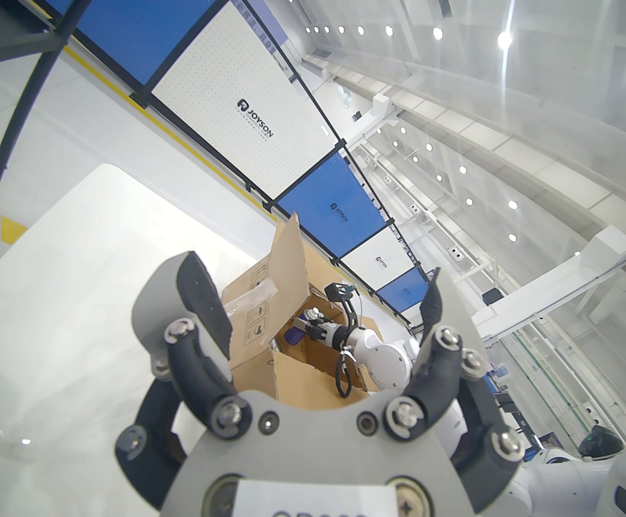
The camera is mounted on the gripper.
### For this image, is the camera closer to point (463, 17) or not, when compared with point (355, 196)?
no

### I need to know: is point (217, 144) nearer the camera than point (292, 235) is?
no

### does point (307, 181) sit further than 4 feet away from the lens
yes

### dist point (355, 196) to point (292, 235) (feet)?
8.9

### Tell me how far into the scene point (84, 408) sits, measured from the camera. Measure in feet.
0.8

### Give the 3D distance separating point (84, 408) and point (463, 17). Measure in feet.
35.1

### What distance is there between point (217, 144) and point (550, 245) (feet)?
31.0

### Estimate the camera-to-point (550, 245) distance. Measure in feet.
22.6

